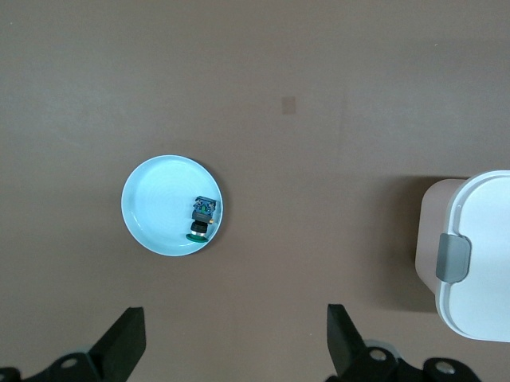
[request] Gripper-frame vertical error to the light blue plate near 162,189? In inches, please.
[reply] It's 1.5 inches up in the gripper's frame.
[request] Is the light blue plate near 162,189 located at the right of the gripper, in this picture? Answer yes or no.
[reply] No.
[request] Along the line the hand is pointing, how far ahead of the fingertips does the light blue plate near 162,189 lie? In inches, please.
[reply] Still 15.9 inches.
